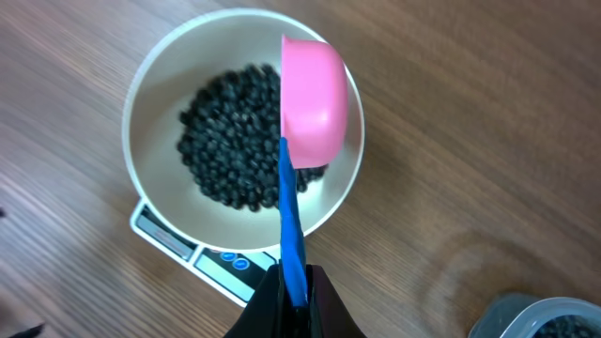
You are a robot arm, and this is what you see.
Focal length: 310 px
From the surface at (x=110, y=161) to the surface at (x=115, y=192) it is 0.033 m.
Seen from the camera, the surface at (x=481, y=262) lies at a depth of 0.300 m.
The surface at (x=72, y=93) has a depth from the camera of 0.324 m.
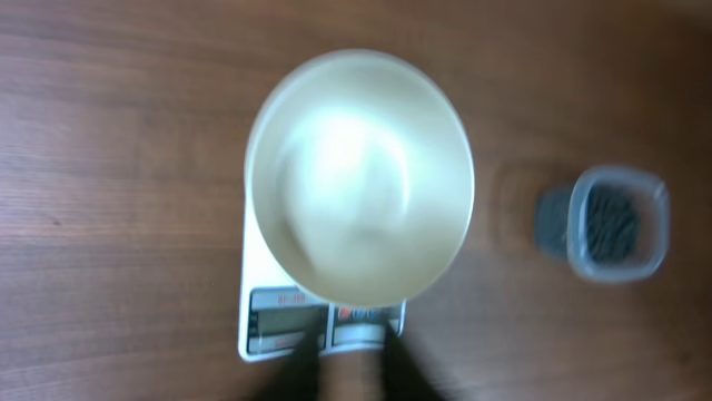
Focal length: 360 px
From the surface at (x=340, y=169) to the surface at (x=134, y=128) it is 0.163 m.
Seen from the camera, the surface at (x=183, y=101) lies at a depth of 0.290 m.
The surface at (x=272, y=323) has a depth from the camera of 0.295 m.
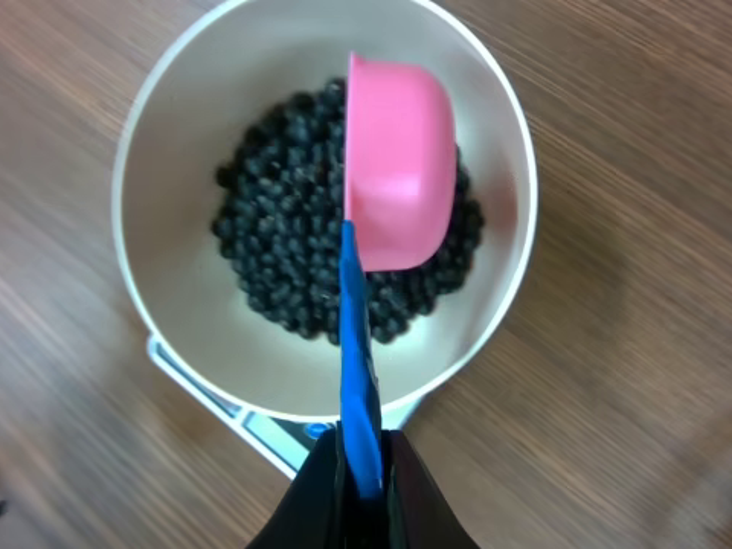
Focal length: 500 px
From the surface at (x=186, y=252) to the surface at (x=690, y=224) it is 0.248 m.
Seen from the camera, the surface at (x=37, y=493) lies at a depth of 0.353 m.
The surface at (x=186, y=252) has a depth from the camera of 0.235 m.
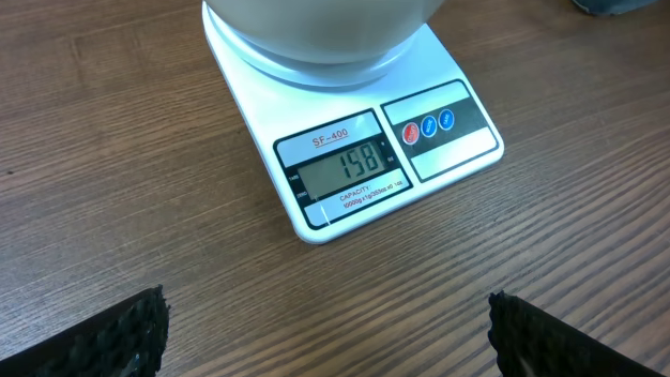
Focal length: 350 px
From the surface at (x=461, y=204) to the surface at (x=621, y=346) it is 0.127 m.
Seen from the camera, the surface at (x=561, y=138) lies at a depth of 0.265 m.
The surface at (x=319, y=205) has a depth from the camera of 0.191 m.
